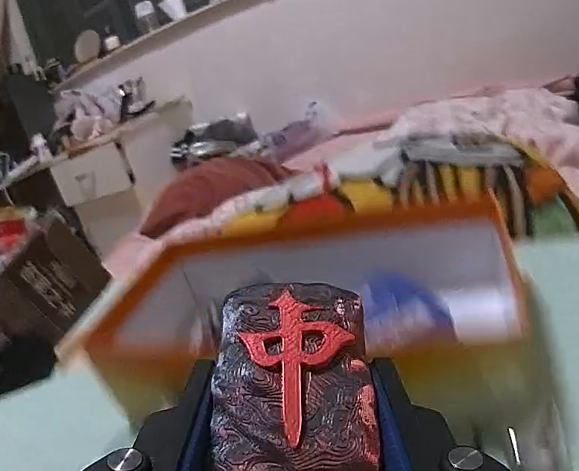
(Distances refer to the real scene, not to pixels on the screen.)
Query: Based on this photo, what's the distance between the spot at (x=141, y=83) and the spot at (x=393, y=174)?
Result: 1.60 m
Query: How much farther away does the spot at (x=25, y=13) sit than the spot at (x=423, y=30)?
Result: 0.61 m
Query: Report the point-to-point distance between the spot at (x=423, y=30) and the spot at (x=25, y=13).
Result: 1.93 m
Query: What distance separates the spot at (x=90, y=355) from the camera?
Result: 0.24 m
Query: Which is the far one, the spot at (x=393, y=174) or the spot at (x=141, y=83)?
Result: the spot at (x=141, y=83)
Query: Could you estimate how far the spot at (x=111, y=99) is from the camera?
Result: 1.69 m
